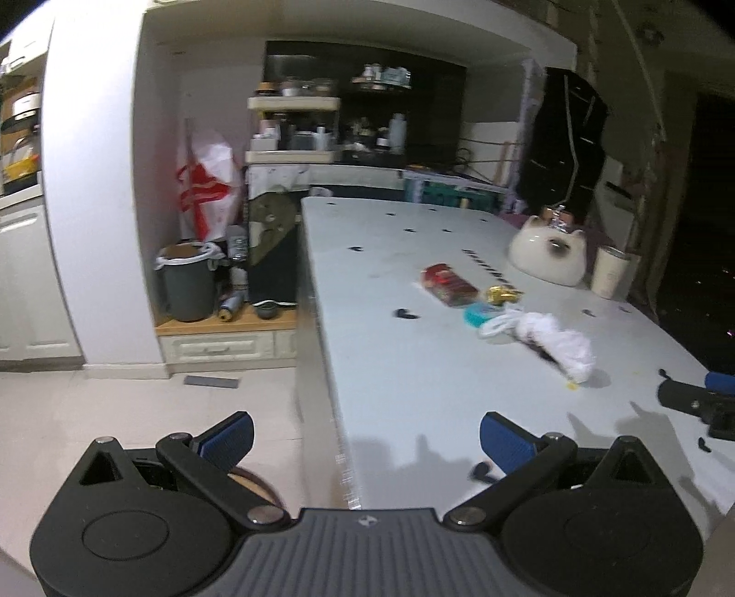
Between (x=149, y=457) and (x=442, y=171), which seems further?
(x=442, y=171)

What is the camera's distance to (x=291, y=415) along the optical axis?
123.4cm

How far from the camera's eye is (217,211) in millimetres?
1201

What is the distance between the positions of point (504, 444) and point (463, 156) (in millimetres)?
1658

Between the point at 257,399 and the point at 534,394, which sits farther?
the point at 257,399

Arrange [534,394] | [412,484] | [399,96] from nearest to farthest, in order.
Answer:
1. [412,484]
2. [534,394]
3. [399,96]

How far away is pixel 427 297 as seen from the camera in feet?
1.610

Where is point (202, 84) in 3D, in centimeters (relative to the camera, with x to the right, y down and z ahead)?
(-73.3, -111.2, 107.9)

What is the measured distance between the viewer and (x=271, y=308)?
1.316 meters

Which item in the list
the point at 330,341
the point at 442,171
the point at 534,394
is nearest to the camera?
the point at 534,394

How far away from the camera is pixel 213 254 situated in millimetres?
1201

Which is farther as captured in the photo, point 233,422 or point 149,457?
point 233,422

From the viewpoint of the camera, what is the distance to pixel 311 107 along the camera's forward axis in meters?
0.984

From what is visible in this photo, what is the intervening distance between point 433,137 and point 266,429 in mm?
1489

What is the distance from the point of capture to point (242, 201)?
1180 millimetres

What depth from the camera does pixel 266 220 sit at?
1.168 m

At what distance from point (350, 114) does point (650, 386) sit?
4.104ft

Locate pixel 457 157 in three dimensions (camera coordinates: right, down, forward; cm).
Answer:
(44.4, -88.2, 148.6)

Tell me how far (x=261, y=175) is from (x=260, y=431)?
0.912 m

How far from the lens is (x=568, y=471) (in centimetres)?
8.3

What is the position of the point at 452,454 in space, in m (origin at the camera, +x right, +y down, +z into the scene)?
(0.067, 0.094, 0.255)

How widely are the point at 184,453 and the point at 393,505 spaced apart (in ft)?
0.553

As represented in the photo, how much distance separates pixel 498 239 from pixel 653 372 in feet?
1.872
